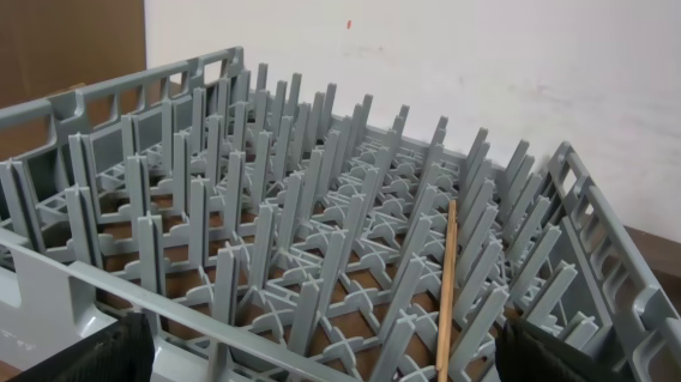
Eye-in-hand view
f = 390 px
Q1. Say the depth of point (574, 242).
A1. It's 382 mm away.

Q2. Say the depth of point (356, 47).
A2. It's 575 mm away.

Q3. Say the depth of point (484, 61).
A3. It's 536 mm away.

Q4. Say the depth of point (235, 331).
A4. It's 166 mm away.

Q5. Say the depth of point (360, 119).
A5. It's 546 mm away.

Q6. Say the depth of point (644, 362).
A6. It's 245 mm away.

